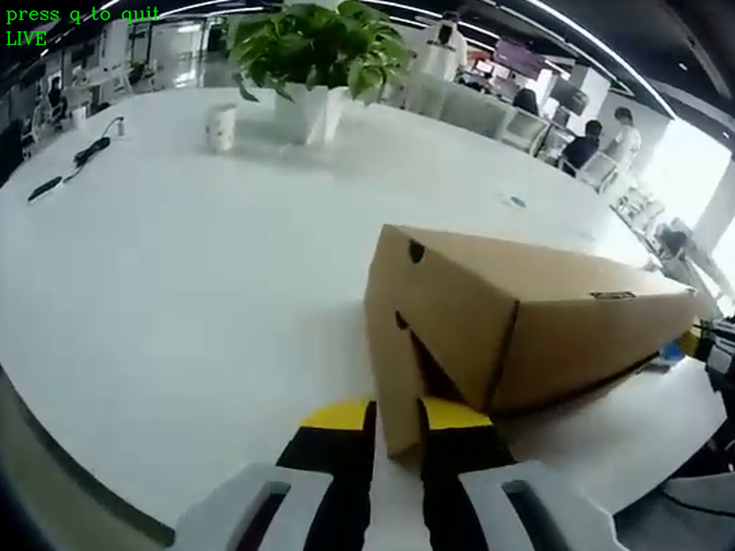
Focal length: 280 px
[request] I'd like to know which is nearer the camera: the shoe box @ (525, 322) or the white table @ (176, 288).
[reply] In this photo, of the shoe box @ (525, 322) and the white table @ (176, 288), the one closer to the camera is the shoe box.
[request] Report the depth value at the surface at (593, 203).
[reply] From the viewpoint of this photo, the surface at (593, 203) is 80.1 cm away.
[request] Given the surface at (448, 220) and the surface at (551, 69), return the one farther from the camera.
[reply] Comparing the surface at (551, 69) and the surface at (448, 220), the more distant object is the surface at (551, 69).
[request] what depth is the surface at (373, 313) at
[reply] From the lens, the surface at (373, 313) is about 22.5 cm away.
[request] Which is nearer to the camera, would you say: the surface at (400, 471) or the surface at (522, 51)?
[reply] From the camera's viewpoint, the closer of the surface at (400, 471) and the surface at (522, 51) is the surface at (400, 471).
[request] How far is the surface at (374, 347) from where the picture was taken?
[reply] The depth of the surface at (374, 347) is 22.0 cm.
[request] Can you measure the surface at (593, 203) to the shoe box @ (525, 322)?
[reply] The distance separating the surface at (593, 203) and the shoe box @ (525, 322) is roughly 111.9 cm.
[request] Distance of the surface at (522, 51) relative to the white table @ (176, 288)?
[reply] A straight line from the white table @ (176, 288) to the surface at (522, 51) would be 379.0 cm long.
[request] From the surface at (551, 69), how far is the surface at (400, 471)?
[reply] Measured in 3D, the distance from the surface at (551, 69) to the surface at (400, 471) is 726.8 cm.
